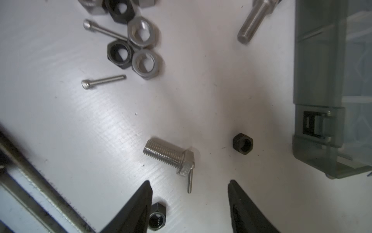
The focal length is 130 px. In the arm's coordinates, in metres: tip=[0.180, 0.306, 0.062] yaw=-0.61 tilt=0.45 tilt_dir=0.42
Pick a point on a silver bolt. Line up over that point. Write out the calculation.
Silver bolt: at (167, 155)
Going straight down, the gripper lands at: (180, 163)
Gap right in the picture ≈ -0.012 m
Gap up in the picture ≈ 0.007 m
Picture right, in the arm's axes = (cos(yaw), sin(yaw)) = (cos(-0.61), sin(-0.61)) = (0.820, -0.573)
Picture up, in the arm's axes = (-sin(yaw), cos(yaw)) = (0.573, 0.820)
Move = gap right · picture right + gap up · picture up = -0.012 · (0.820, -0.573) + 0.007 · (0.573, 0.820) = (-0.006, 0.013) m
New position = tip + move = (0.180, 0.306) + (-0.006, 0.013) = (0.174, 0.319) m
Distance to move = √((-0.006)² + 0.013²) = 0.014 m
Lined up already (within 0.02 m)? 0.014 < 0.02, so yes
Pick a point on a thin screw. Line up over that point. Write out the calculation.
Thin screw: at (189, 183)
Going straight down, the gripper lands at: (180, 163)
Gap right in the picture ≈ 0.014 m
Gap up in the picture ≈ -0.032 m
Picture right, in the arm's axes = (cos(yaw), sin(yaw)) = (cos(-0.61), sin(-0.61)) = (0.820, -0.573)
Picture up, in the arm's axes = (-sin(yaw), cos(yaw)) = (0.573, 0.820)
Move = gap right · picture right + gap up · picture up = 0.014 · (0.820, -0.573) + (-0.032) · (0.573, 0.820) = (-0.007, -0.034) m
New position = tip + move = (0.180, 0.306) + (-0.007, -0.034) = (0.173, 0.272) m
Distance to move = √((-0.007)² + (-0.034)²) = 0.035 m
Lined up already (within 0.02 m)? 0.035 ≥ 0.02, so no
